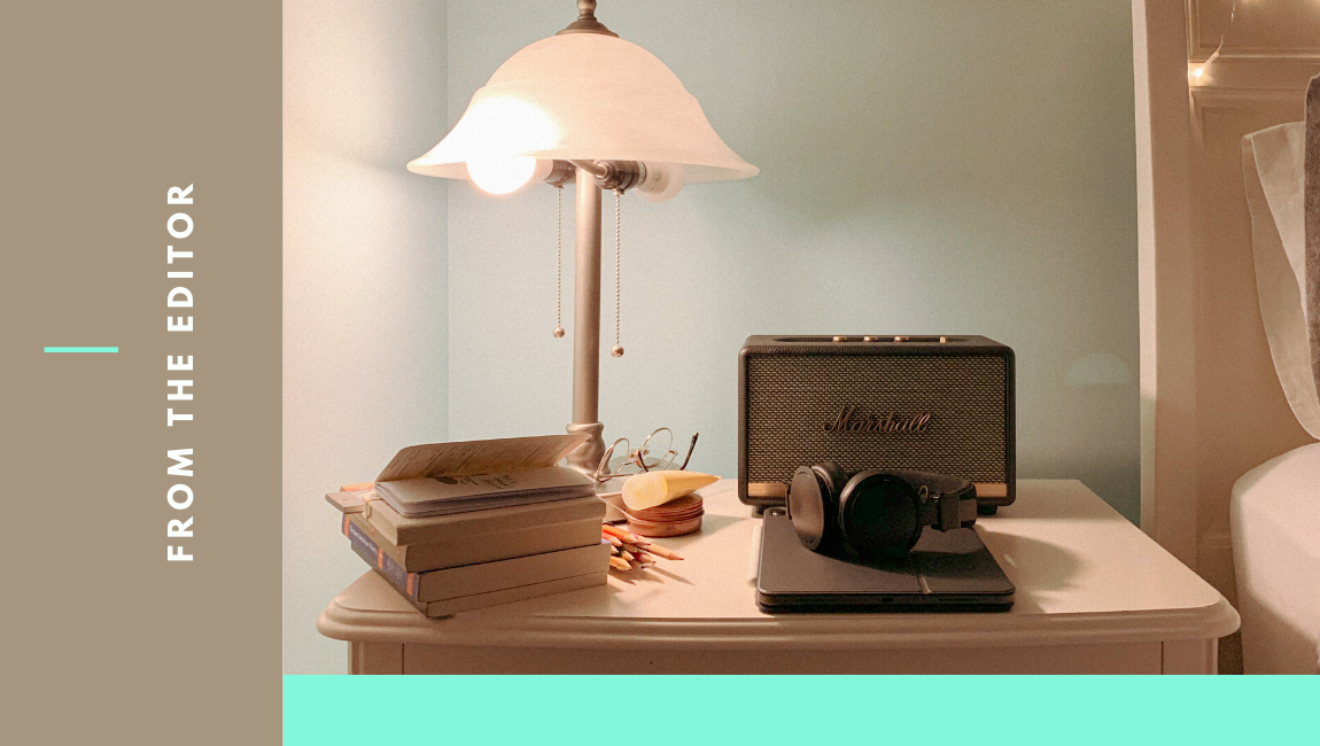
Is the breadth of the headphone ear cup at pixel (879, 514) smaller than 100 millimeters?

Yes.

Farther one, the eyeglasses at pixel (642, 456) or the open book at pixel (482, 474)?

Looks like the eyeglasses.

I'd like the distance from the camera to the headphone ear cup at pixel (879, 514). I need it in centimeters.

88.9 centimeters, roughly.

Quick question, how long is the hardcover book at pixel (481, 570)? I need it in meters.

close to 0.193 meters

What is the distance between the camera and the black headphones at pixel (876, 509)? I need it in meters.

It's about 0.889 meters away.

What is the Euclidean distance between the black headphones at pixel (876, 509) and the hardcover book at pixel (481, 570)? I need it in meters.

roughly 0.318 meters

